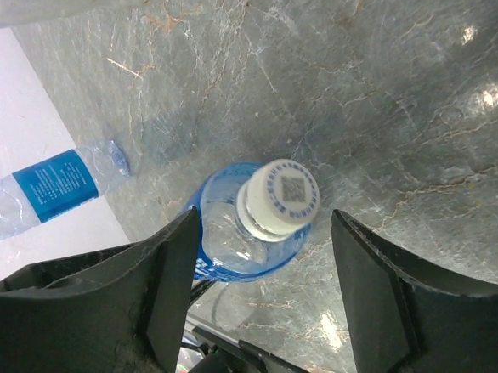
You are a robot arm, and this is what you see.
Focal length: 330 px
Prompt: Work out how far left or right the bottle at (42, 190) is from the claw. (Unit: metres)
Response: Best guess: 0.235 metres left.

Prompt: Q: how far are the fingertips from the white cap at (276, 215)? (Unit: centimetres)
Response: 1.4 centimetres from the fingertips.

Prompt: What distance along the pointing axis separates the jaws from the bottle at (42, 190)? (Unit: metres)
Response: Close to 0.127 metres.

